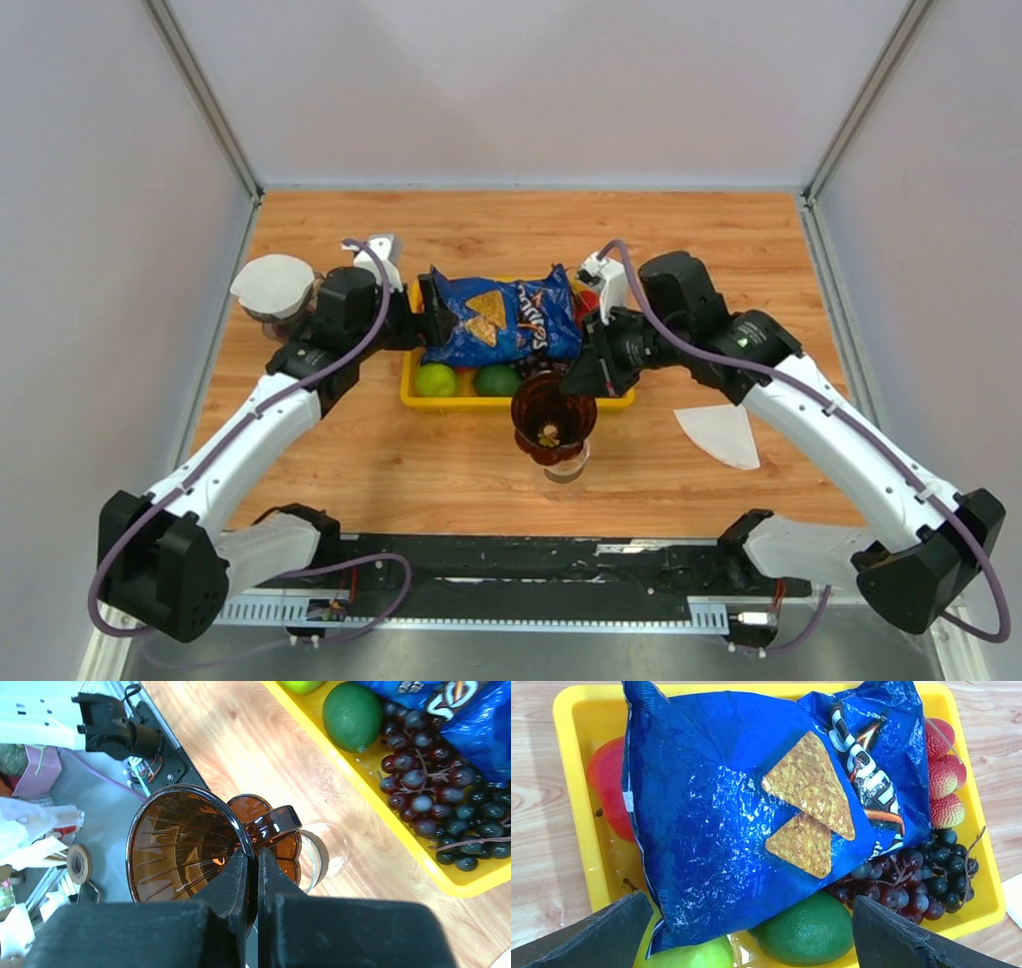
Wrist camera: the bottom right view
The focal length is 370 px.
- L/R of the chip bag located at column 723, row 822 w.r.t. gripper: Left
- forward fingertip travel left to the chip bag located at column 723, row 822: 6.6 cm
